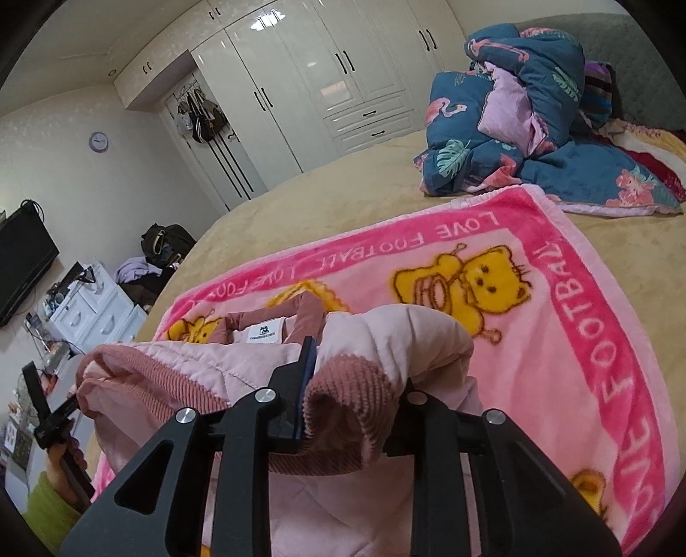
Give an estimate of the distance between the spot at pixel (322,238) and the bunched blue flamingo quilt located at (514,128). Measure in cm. 61.9 centimetres.
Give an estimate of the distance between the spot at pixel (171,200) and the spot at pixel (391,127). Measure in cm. 240.9 centimetres.
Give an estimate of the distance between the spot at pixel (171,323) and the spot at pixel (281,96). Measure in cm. 216.4 centimetres.
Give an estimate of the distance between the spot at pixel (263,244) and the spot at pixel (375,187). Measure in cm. 42.6 centimetres.
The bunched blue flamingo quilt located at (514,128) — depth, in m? 0.486 metres.
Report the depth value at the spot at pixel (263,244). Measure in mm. 860 millimetres.
